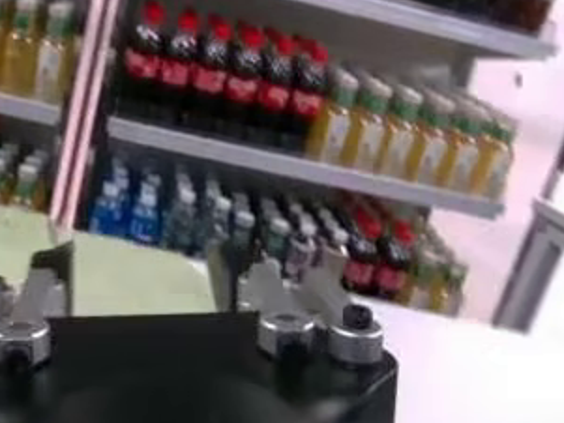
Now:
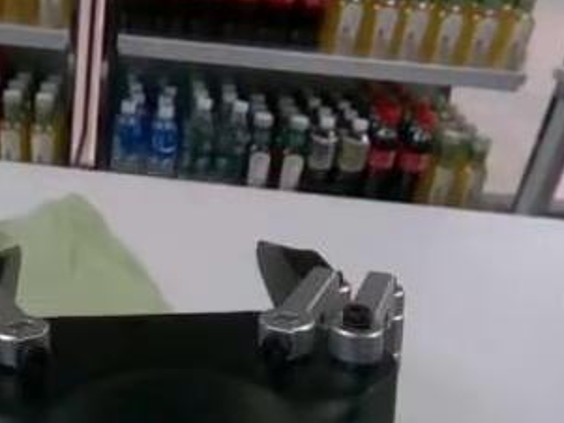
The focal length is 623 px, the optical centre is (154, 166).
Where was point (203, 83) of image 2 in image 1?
[187, 176]
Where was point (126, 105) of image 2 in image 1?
[109, 188]
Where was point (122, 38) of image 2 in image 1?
[113, 121]
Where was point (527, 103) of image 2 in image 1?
[504, 234]
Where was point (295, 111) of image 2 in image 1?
[276, 214]
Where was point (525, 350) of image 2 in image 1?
out of view
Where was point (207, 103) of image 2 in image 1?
[189, 196]
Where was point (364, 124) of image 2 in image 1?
[344, 235]
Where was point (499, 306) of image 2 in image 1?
[485, 420]
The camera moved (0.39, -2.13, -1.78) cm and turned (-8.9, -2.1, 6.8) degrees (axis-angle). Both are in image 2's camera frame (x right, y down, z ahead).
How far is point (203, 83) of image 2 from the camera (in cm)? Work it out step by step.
Match in image 1: (187, 176)
Lens distortion: small
Without the rotation = (187, 176) rotated by (8.9, 2.1, -6.8) degrees = (206, 73)
Parallax in y = 73 - 83 = -10 px
Pixels from centre = 73 - 166 = -93 px
Depth = (focal length * move down - pixels from centre * move ahead) / parallax = (623 * (-2.13) - (-93) * (-1.78)) / (-10) = (-1326.99 - 165.54) / (-10) = -1492.53 / (-10) = 149.3 cm
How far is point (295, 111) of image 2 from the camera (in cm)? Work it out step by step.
Match in image 1: (276, 214)
Lens distortion: small
Without the rotation = (276, 214) rotated by (8.9, 2.1, -6.8) degrees = (299, 101)
Parallax in y = 101 - 111 = -10 px
Pixels from centre = 101 - 166 = -65 px
Depth = (focal length * move down - pixels from centre * move ahead) / parallax = (623 * (-2.13) - (-65) * (-1.78)) / (-10) = (-1326.99 - 115.7) / (-10) = -1442.69 / (-10) = 144.3 cm
